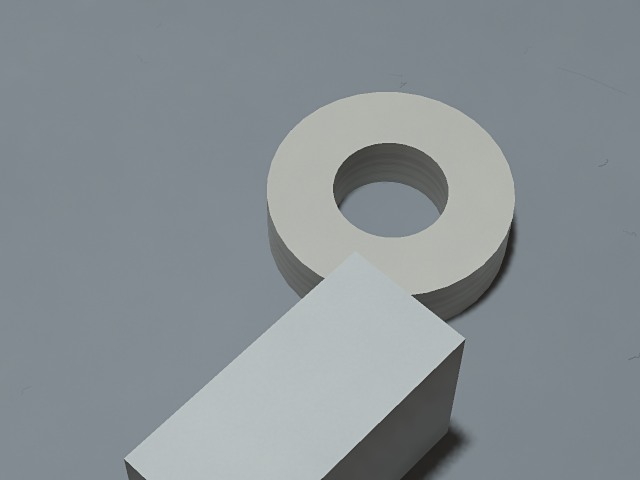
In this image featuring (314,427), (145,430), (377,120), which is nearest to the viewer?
(314,427)

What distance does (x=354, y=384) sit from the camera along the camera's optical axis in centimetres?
34.5

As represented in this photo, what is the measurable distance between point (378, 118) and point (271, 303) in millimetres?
61

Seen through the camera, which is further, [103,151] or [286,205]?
[103,151]

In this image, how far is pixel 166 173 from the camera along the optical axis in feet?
1.439

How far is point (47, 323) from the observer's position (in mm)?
411

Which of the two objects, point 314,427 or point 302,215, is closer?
point 314,427

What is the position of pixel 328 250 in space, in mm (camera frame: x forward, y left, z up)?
(402, -2, -3)

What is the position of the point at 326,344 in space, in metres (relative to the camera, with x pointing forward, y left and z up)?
(0.351, -0.002, -0.024)

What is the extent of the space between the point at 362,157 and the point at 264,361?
0.314ft

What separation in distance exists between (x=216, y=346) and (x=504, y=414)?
80 millimetres

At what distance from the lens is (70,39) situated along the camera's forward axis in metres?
0.466

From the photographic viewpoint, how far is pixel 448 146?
421 mm

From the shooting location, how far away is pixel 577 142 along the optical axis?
0.447 m

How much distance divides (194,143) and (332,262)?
0.070 meters

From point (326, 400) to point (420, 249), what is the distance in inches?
2.90

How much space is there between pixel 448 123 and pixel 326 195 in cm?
4.3

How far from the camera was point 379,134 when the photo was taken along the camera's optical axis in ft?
1.389

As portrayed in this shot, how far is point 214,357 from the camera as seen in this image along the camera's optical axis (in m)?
0.405

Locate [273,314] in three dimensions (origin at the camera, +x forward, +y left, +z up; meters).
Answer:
(0.413, 0.013, -0.021)

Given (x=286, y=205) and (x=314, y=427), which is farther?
(x=286, y=205)

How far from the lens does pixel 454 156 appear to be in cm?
42.0

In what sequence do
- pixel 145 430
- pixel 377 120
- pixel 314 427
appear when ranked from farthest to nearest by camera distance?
pixel 377 120 > pixel 145 430 > pixel 314 427
